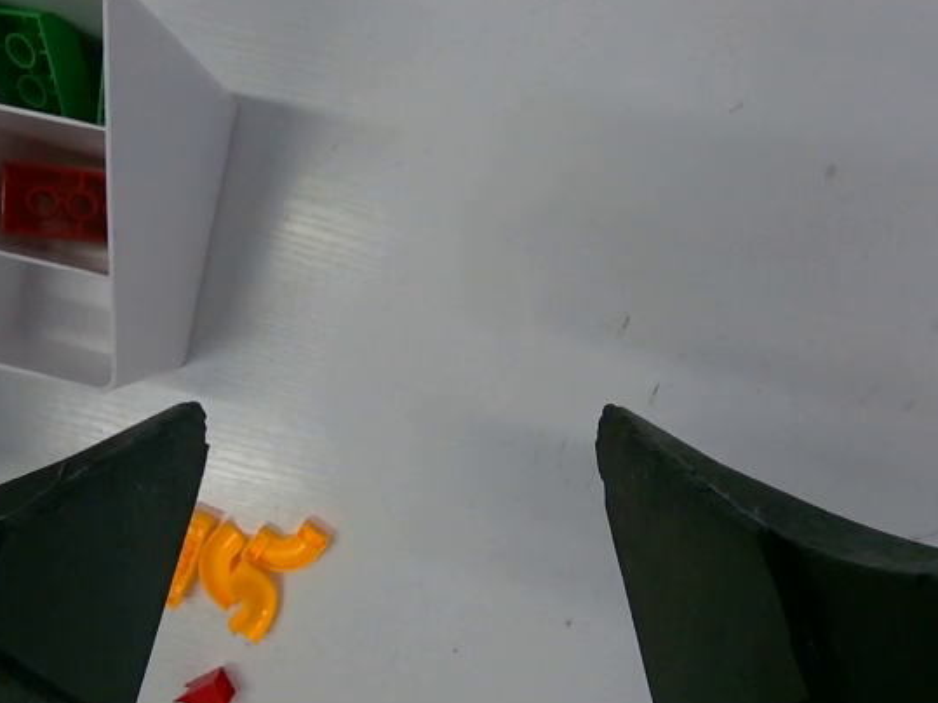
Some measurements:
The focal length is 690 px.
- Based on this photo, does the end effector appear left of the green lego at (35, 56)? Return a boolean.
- False
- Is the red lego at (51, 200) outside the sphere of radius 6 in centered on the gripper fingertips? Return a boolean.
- True
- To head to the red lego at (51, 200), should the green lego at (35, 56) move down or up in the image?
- Down.
